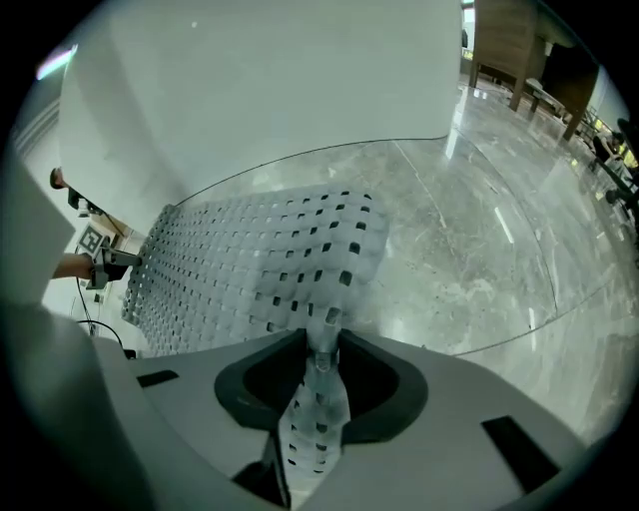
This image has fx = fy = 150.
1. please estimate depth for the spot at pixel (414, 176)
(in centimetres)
18.0 centimetres.
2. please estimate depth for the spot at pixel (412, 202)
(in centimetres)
16.6 centimetres.
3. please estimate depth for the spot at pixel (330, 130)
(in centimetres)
21.9 centimetres.
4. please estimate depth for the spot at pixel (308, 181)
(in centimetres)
22.7 centimetres.
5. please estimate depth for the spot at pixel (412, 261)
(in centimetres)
14.1 centimetres.
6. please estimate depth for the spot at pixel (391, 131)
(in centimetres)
20.6 centimetres.
